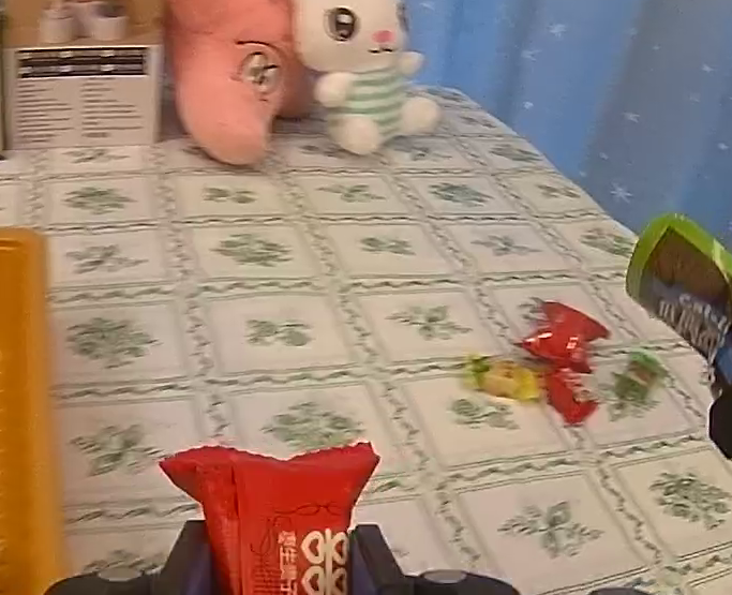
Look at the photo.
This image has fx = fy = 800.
### Which one is less deep in the scene, point (338, 133) or point (495, 540)? Format: JSON
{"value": "point (495, 540)"}

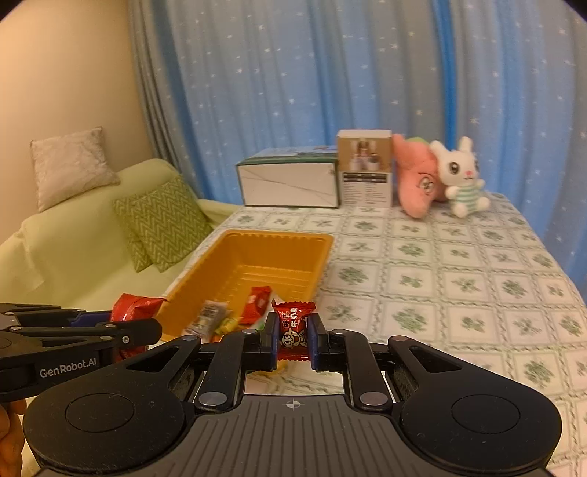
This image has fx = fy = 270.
### Which one is less deep in the scene, point (90, 384) or point (184, 182)? Format: JSON
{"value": "point (90, 384)"}

